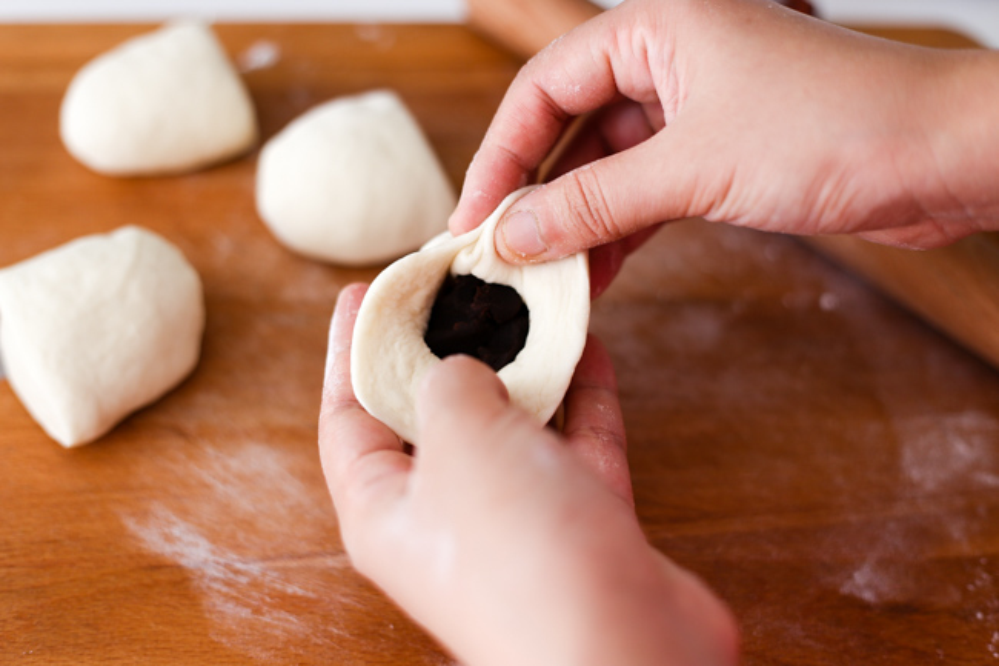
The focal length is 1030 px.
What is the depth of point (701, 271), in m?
0.419
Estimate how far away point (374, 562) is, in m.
0.252
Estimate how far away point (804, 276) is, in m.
0.423
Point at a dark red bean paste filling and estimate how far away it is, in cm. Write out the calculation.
Position in the image: (478, 322)
Edges: (431, 311), (526, 333)
Apparent size = sqrt((526 - 431)**2 + (333 - 311)**2) = 98 px
Physical size ~ 2.9 cm
Depth = focal length * physical size / apparent size = 1030 * 2.9 / 98 = 30.5 cm
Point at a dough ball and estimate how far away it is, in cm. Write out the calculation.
Position in the image: (415, 299)
Edges: (351, 351), (587, 299)
Apparent size = sqrt((587 - 351)**2 + (351 - 299)**2) = 242 px
Physical size ~ 7.1 cm
Depth = focal length * physical size / apparent size = 1030 * 7.1 / 242 = 30.2 cm
